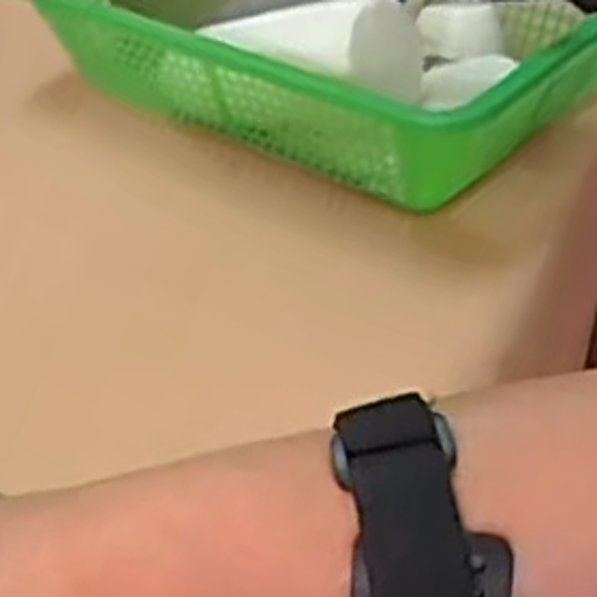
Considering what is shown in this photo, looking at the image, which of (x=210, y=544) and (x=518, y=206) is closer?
(x=210, y=544)

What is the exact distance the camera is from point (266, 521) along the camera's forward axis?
27.5 cm

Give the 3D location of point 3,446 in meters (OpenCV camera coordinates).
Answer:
(-0.154, 0.077, 0.640)

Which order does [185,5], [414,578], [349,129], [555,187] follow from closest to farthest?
[414,578] < [349,129] < [555,187] < [185,5]

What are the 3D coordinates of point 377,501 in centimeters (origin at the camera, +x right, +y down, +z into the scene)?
(1.7, 4.4, 27.1)

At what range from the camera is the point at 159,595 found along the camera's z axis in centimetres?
27.2

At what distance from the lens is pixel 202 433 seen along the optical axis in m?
0.634

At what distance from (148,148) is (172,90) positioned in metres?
0.056

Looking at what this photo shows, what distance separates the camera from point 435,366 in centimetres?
59.8

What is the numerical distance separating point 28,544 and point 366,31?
0.387 metres

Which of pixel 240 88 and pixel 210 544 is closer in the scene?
pixel 210 544

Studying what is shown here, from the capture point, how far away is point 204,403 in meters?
0.629

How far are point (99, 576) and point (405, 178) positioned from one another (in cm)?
35.3

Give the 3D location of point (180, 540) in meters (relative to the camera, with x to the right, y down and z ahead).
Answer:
(-0.026, 0.053, 0.270)

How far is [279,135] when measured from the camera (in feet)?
2.061

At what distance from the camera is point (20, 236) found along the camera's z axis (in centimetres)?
61.5

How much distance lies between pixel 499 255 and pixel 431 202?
0.044 meters

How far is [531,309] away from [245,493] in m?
0.339

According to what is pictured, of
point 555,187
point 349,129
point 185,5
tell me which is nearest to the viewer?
point 349,129

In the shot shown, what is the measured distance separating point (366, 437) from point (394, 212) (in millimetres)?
310

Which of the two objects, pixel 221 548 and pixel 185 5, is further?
pixel 185 5

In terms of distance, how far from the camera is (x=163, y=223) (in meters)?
0.598

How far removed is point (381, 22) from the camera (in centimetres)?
60.8
